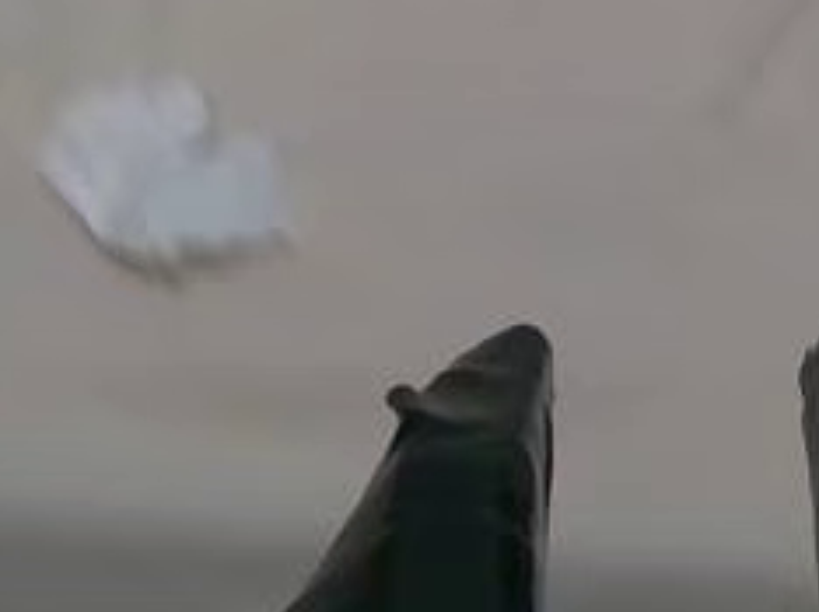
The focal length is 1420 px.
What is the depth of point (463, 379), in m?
0.094
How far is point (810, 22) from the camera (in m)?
0.400
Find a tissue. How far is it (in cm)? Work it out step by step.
Position in the image: (166, 173)
Endpoints: (62, 202), (272, 147)
Size in pixels = √((272 - 62)² + (202 - 147)²) = 217 px
Actual size ≈ 5.2 cm
Depth = focal length · actual size / size in pixels = 1420 · 5.2 / 217 = 34.0 cm
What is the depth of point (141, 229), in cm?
33.6
